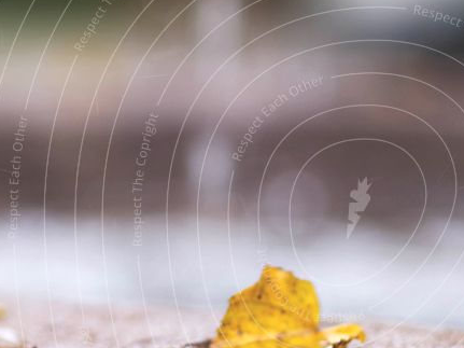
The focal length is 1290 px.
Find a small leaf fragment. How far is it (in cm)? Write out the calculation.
Location: (279, 321)
Opposite edges: (223, 317), (363, 331)
Size in the image = √((363 − 223)² + (331 − 317)²) = 141 px
Real size ≈ 3.8 cm
Distance = focal length × real size / size in the image = 1290 × 3.8 / 141 = 34.8 cm
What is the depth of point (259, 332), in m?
0.348
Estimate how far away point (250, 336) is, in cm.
34.8
